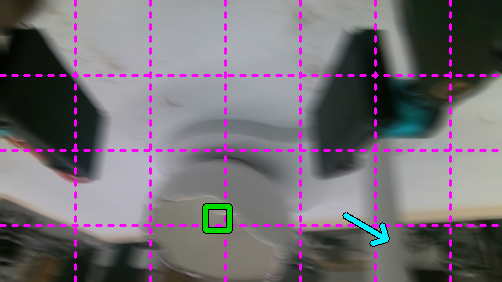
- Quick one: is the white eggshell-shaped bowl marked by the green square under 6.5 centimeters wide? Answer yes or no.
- no
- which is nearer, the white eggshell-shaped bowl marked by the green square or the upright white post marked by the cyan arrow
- the upright white post
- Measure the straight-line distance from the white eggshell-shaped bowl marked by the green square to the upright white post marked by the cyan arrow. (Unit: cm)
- 19 centimeters
